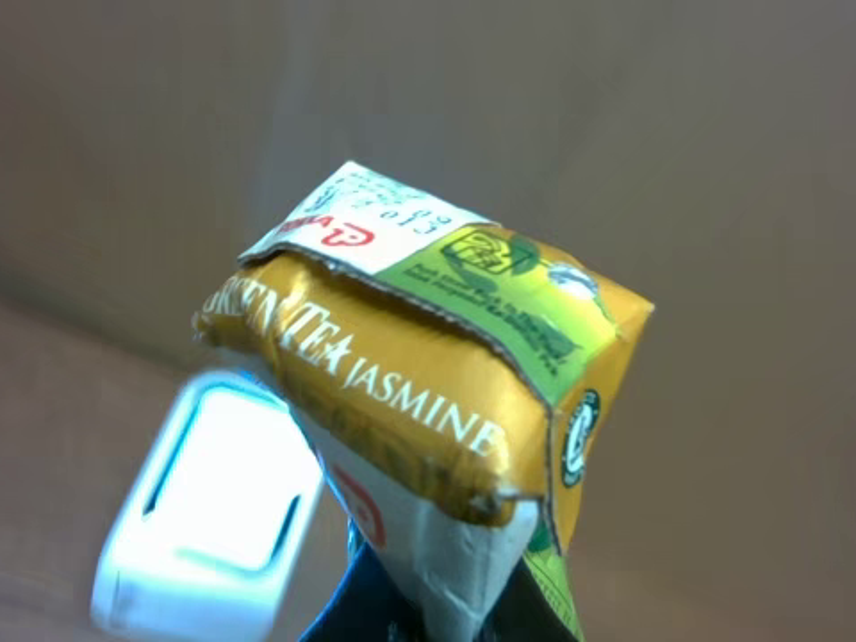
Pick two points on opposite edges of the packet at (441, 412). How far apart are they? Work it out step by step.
Physical size: about 4.3 cm
Endpoints: (337, 493), (609, 282)
Size in pixels = sqrt((609 - 337)^2 + (493 - 282)^2) = 344 px
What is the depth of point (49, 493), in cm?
34.1
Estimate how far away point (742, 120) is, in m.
0.257
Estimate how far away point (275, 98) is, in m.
0.294
